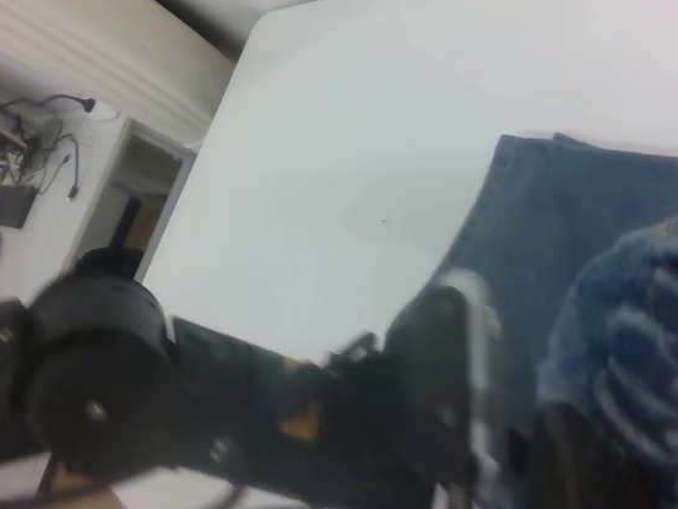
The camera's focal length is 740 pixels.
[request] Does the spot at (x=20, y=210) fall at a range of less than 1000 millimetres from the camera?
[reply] No.
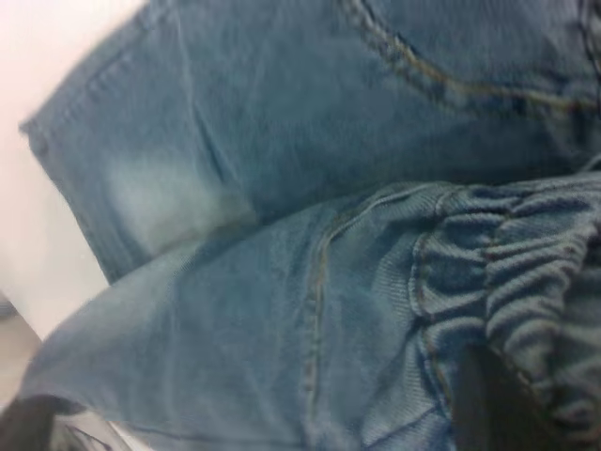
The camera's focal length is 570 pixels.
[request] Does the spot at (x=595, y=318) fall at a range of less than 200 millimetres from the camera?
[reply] Yes.
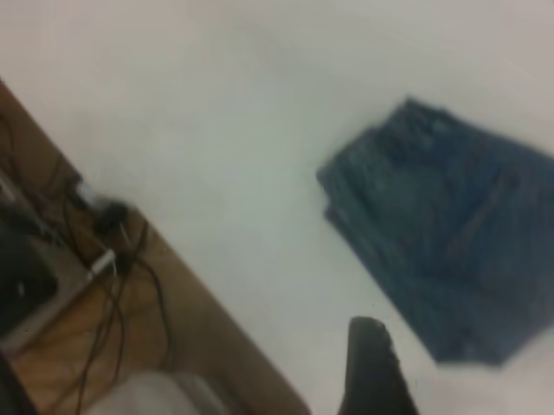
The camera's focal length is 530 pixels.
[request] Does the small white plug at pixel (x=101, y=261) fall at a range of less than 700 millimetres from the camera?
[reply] No.
